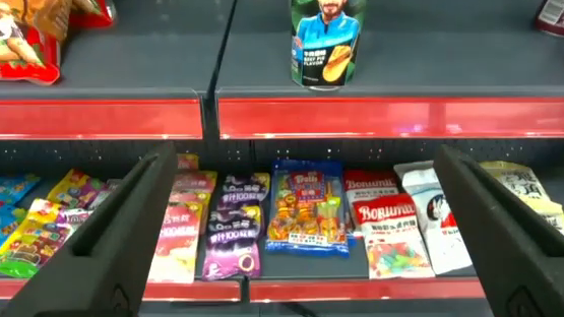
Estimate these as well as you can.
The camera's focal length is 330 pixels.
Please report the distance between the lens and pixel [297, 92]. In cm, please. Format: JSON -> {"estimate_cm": 33.6}
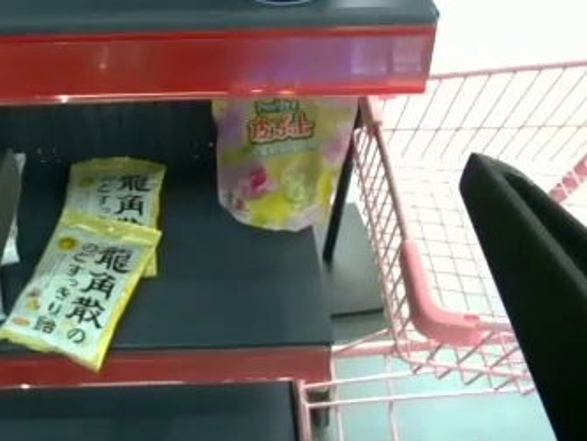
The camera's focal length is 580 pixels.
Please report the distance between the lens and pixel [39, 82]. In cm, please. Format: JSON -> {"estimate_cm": 32.4}
